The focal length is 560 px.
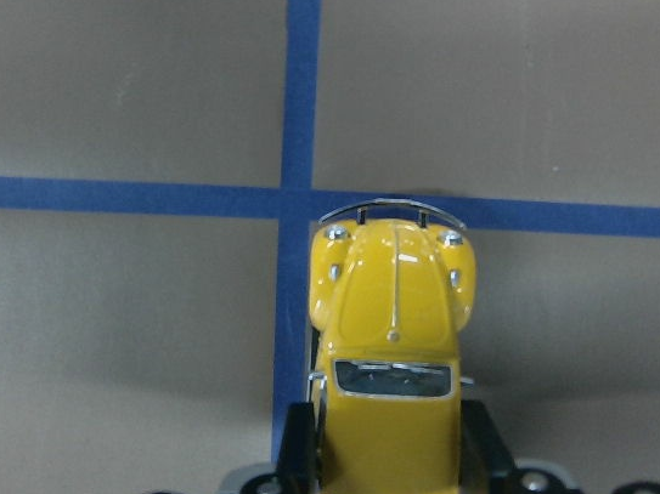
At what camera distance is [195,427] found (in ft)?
0.61

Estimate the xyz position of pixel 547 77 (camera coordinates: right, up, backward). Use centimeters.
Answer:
(7.1, 5.6, -18.3)

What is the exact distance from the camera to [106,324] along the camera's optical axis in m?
0.18

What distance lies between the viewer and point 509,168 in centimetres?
18.4

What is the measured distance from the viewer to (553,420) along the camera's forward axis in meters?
0.19

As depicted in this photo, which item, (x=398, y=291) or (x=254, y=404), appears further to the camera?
(x=254, y=404)

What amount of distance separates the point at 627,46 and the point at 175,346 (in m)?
0.18

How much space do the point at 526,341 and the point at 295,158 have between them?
9.7 centimetres

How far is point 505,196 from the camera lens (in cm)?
18.4

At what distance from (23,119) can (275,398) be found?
0.397 feet

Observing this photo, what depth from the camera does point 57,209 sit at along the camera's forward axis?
182mm

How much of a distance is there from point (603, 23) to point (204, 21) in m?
0.13

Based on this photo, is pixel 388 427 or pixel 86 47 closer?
pixel 388 427

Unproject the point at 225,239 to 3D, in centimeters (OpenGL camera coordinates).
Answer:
(-3.4, 0.2, -18.4)

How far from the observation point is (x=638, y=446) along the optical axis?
18.9 centimetres

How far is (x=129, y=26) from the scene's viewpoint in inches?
7.08

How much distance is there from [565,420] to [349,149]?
0.379ft

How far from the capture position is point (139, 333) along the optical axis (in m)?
0.18

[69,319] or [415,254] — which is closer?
[415,254]

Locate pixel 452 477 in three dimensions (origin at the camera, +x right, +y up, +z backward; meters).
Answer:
(0.031, -0.058, -0.141)

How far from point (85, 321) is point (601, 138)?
7.03 inches
